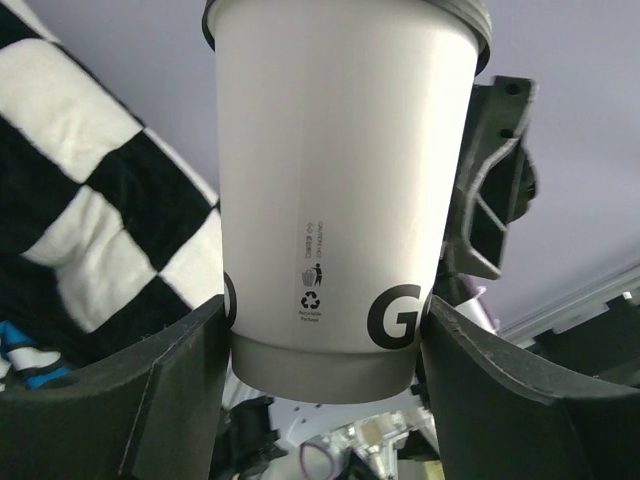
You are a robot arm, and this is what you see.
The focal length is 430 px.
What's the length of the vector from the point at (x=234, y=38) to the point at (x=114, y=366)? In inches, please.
3.3 inches

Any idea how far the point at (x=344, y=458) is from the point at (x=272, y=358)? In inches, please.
37.6 inches

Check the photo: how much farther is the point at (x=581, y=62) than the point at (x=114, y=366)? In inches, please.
23.9 inches

